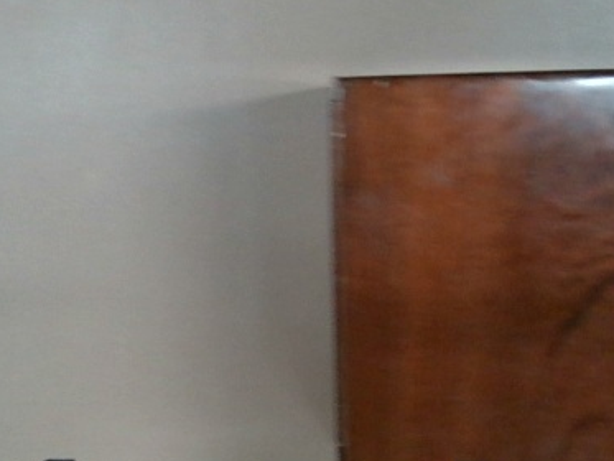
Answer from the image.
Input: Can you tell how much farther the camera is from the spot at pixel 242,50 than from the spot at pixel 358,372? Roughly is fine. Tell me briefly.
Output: By about 18 cm.
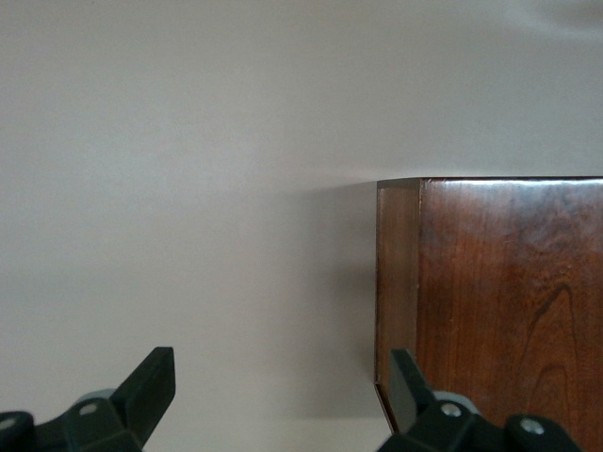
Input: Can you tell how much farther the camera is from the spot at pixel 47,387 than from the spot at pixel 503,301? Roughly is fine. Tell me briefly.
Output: By about 23 cm.
